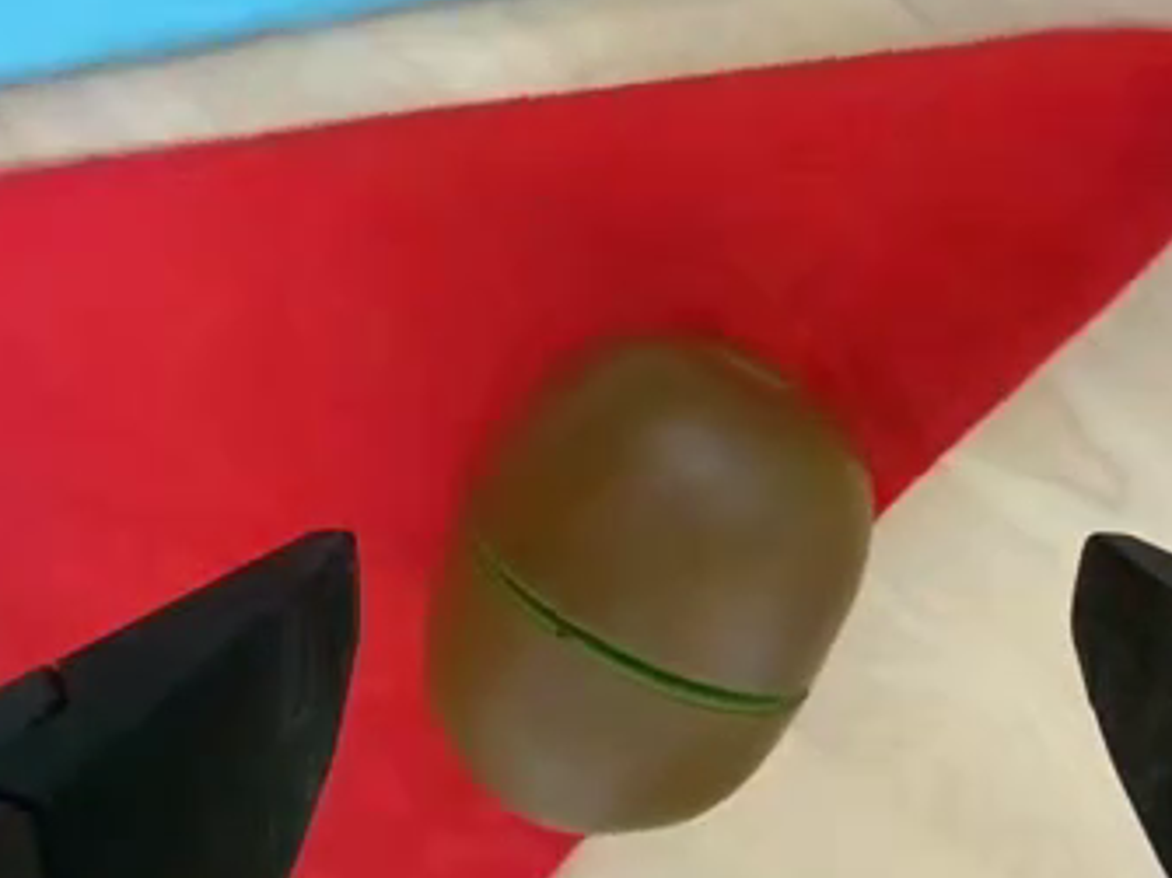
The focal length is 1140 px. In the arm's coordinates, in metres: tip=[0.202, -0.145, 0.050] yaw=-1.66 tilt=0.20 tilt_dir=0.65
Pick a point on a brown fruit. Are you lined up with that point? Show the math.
Brown fruit: at (648, 582)
Going straight down, the gripper lands at: (734, 541)
Gap right in the picture ≈ -0.009 m
Gap up in the picture ≈ -0.005 m
Picture right, in the arm's axes = (cos(yaw), sin(yaw)) = (cos(-1.66), sin(-1.66)) = (-0.089, -0.996)
Picture up, in the arm's axes = (-sin(yaw), cos(yaw)) = (0.996, -0.089)
Move = gap right × picture right + gap up × picture up = -0.009 × (-0.089, -0.996) + (-0.005) × (0.996, -0.089) = (-0.004, 0.009) m
Goal = tip + move = (0.202, -0.145) + (-0.004, 0.009) = (0.198, -0.136) m
Distance to move = √((-0.004)² + 0.009²) = 0.010 m
Lined up (within 0.02 m)? 0.010 < 0.02, so yes
